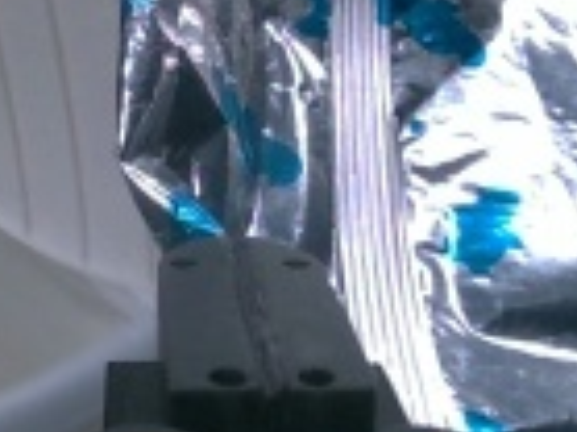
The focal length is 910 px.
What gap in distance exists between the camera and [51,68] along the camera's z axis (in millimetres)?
280

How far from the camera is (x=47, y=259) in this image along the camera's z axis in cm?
34.2

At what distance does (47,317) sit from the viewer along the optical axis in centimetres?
35.2

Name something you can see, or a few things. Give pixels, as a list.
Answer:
- foil bag [520,135]

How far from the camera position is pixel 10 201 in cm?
31.7

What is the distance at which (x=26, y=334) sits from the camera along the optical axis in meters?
0.356

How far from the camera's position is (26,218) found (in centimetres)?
31.4
